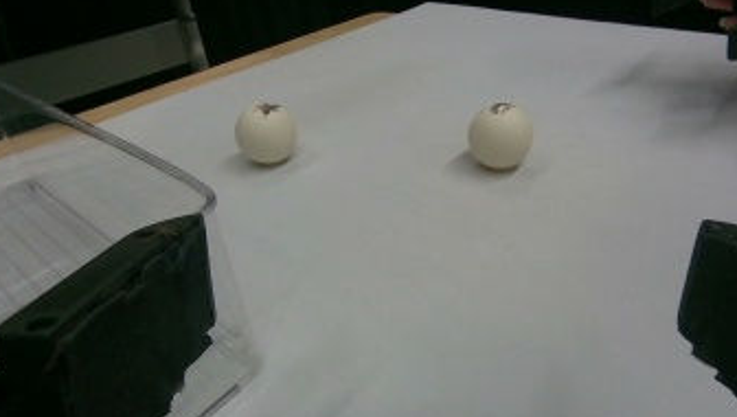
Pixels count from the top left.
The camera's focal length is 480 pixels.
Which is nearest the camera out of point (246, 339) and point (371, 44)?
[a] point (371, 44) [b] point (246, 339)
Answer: b
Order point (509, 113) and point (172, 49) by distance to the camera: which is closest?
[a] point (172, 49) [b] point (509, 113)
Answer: b
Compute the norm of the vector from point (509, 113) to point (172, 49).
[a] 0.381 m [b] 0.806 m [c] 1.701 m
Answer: c
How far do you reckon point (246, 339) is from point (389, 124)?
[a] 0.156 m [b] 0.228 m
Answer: b
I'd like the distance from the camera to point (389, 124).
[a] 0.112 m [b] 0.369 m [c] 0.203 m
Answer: b
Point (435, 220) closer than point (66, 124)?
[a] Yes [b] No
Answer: b
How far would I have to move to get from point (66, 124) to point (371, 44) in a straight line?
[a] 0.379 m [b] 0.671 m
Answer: a
